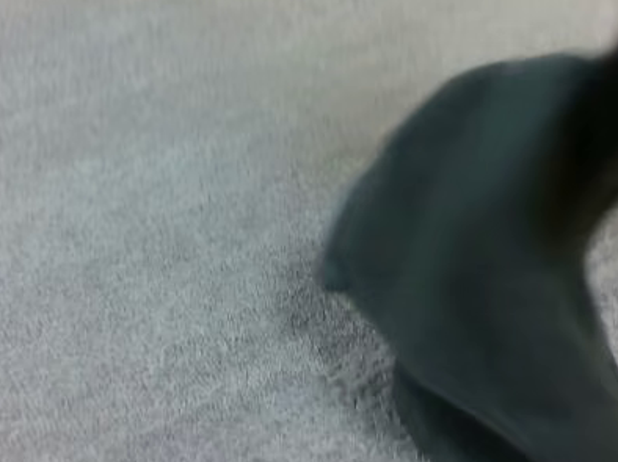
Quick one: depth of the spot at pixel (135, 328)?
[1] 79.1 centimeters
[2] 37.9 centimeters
2
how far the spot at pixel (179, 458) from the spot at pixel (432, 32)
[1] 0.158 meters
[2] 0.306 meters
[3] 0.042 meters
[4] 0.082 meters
2
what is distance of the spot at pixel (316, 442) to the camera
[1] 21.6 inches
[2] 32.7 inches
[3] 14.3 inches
3
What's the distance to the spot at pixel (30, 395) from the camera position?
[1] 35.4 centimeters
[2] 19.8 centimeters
1
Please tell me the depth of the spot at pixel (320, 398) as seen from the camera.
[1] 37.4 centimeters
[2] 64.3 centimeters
1
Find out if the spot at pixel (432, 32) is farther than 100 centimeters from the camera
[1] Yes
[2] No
2
